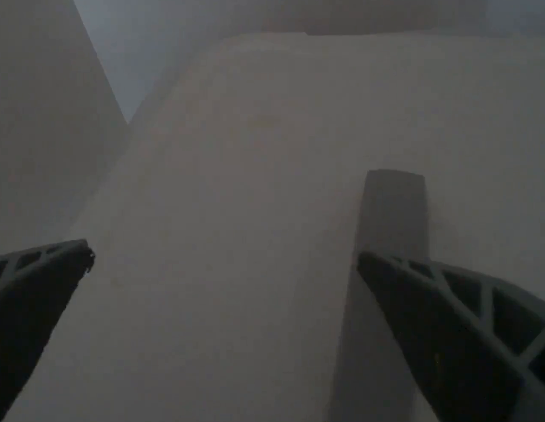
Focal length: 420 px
Q1. Which is nearer to us in this shot, the spot at pixel (149, 222) or the spot at pixel (467, 41)? Tell me briefly.
A1. The spot at pixel (149, 222), it seems.

Q2. From this vantage point, how far off is the spot at pixel (324, 261)? Tell me briefly.
A2. Looks like 18.3 cm.

Q3. The spot at pixel (197, 119) is less than 55 cm from camera, true?
A3. Yes

Q4. What distance is the spot at pixel (328, 17) from the camera at? Tell me briefly.
A4. It's roughly 44.9 cm from the lens.

Q5. Find the distance between the spot at pixel (528, 86) and the camera. Tell me briefly.
A5. I'd say 23.3 cm.

Q6. How far from the spot at pixel (149, 222) is the spot at pixel (324, 261)? Tell me briefly.
A6. It comes to 8.7 cm.

Q7. Report the depth value at the spot at pixel (179, 27). Tell me briefly.
A7. Close to 47.4 cm.

